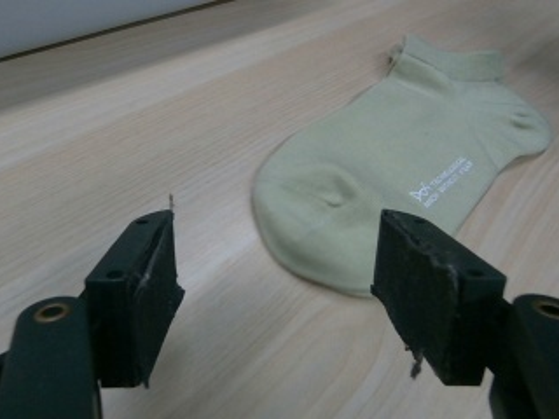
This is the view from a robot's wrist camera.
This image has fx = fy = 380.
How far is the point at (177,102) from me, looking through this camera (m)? 0.176 m
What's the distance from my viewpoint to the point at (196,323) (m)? 0.123 m
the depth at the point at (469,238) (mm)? 176 mm
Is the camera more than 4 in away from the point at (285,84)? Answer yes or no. Yes
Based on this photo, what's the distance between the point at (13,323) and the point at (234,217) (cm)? 8.2 cm
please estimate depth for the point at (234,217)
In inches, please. 5.9 in
